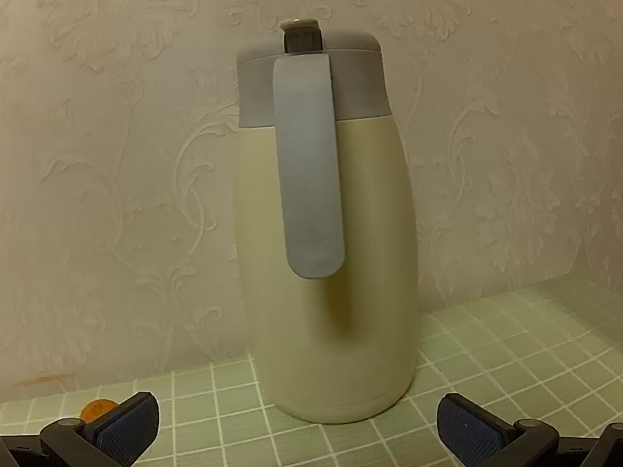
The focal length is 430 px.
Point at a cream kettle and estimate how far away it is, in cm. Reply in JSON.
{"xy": [326, 226], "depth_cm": 19.9}
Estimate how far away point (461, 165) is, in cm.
40.6
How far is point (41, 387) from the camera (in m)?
0.392
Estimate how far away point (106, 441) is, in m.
0.094
